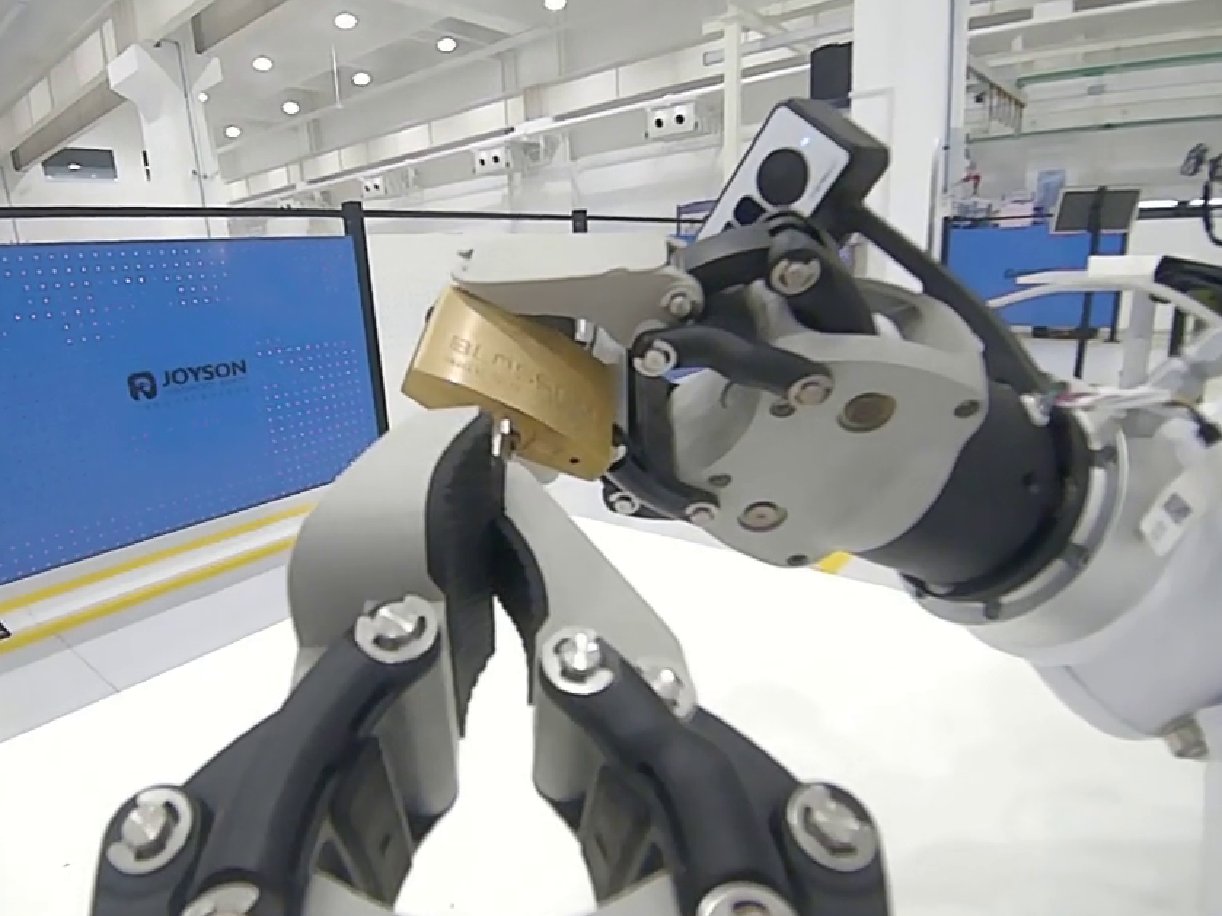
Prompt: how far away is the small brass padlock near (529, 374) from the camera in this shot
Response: 158 mm.

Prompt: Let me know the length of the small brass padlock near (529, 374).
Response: 50 mm.

